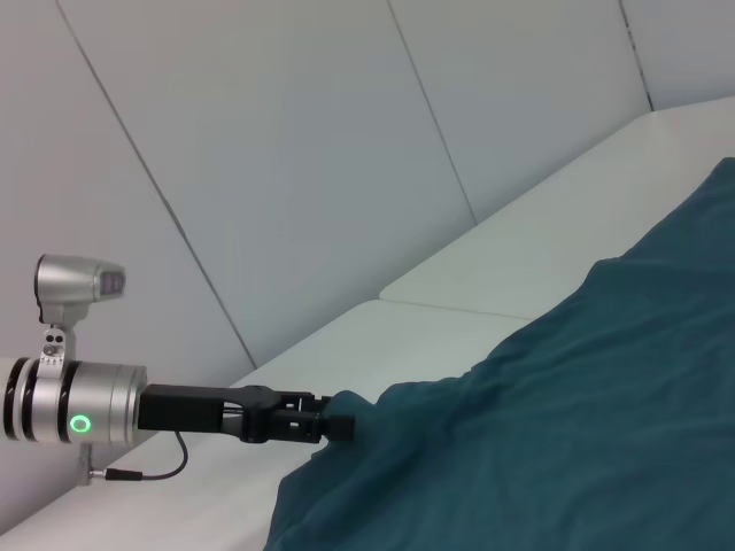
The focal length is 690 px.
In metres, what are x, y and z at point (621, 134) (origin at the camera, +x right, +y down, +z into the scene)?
(0.392, -0.228, 1.109)

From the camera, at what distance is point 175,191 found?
831mm

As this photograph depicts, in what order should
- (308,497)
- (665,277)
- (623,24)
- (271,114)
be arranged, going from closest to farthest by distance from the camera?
1. (308,497)
2. (665,277)
3. (271,114)
4. (623,24)

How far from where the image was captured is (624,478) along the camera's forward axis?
1.310 ft

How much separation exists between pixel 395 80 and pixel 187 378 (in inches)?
19.03

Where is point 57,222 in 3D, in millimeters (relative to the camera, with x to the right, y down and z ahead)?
(-345, -62, 769)

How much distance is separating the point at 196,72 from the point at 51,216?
0.770 ft

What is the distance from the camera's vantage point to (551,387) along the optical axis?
0.509m

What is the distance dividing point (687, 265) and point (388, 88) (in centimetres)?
50.2

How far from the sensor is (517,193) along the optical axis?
3.544ft

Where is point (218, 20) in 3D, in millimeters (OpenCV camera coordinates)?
(-184, -308, 835)

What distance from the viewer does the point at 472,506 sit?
1.409 feet

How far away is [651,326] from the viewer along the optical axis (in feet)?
1.766

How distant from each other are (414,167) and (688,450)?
0.654 m

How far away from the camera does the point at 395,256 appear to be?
3.241 ft

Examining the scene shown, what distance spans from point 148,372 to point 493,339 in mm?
426

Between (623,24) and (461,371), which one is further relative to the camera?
(623,24)

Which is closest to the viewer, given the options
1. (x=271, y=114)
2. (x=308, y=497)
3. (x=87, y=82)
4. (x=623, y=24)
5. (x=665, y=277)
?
(x=308, y=497)

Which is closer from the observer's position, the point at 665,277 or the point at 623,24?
the point at 665,277

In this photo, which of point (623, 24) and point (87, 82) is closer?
point (87, 82)

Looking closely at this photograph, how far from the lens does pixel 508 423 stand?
1.610ft

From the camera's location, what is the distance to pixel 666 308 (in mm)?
553

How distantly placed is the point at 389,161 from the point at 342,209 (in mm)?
99
